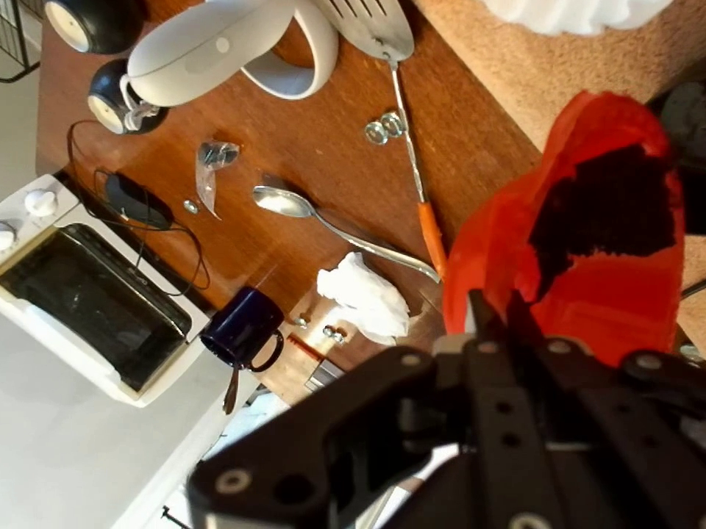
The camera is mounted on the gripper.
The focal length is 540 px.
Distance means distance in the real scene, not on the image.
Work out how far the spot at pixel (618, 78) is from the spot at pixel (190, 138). 46.6 cm
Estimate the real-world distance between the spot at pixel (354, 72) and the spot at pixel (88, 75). 39.6 cm
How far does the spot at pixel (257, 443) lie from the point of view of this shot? 9.4 cm
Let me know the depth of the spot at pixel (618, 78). 26.7 cm
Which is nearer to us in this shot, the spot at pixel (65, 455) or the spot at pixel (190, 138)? the spot at pixel (190, 138)
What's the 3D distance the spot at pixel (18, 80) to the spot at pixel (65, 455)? 121.2 cm
